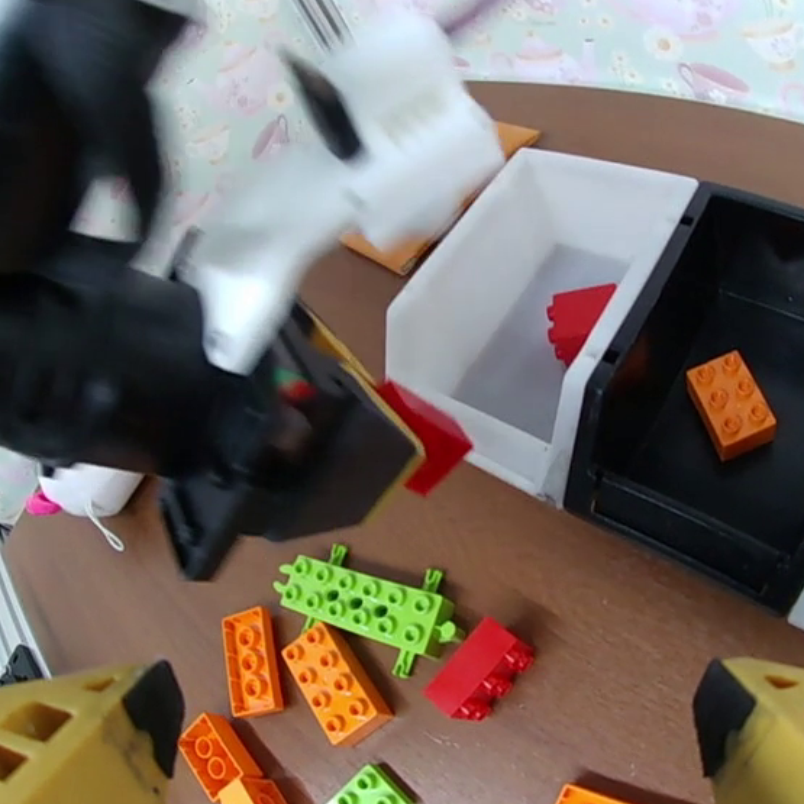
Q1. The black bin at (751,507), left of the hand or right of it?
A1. right

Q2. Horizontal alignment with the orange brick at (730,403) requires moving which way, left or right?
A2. right

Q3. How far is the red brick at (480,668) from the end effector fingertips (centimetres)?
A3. roughly 17.9 centimetres

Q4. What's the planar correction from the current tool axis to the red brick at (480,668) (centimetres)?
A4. 0.9 centimetres right, 13.7 centimetres down

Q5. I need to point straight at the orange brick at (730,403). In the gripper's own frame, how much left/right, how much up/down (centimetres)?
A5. 13.6 centimetres right, 4.4 centimetres down

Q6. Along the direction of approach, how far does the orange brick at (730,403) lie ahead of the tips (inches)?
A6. roughly 7.6 inches

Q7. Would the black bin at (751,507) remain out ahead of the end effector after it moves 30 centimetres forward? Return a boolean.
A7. false

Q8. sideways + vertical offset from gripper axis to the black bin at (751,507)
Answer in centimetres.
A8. 14.4 centimetres right, 8.5 centimetres down

